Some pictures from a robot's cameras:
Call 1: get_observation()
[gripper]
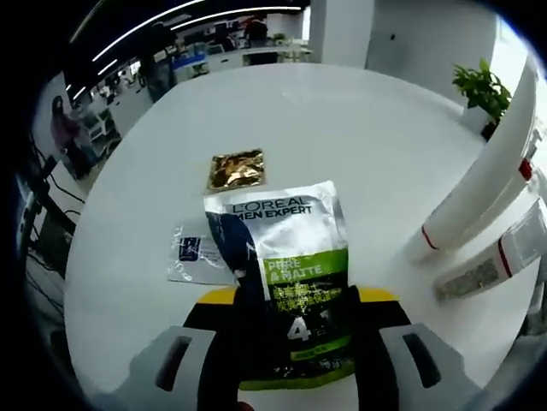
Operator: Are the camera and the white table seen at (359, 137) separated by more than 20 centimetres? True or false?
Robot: True.
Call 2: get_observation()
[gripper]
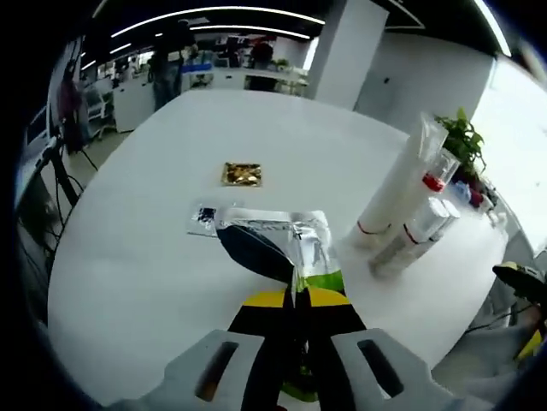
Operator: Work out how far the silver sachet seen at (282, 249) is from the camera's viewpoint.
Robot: Roughly 11.5 centimetres.
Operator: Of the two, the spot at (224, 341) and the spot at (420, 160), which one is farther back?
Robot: The spot at (420, 160).
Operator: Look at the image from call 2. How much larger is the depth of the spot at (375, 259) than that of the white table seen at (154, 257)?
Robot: Roughly 4.7 centimetres.
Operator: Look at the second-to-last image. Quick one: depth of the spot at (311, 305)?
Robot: Roughly 10.5 centimetres.
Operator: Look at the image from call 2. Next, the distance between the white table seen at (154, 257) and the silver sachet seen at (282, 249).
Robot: Roughly 15.9 centimetres.
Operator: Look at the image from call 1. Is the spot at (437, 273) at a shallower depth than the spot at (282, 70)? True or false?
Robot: True.
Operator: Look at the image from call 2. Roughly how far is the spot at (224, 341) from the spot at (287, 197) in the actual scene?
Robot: Roughly 23.2 centimetres.
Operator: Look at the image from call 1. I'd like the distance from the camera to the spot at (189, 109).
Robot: Roughly 32.6 centimetres.
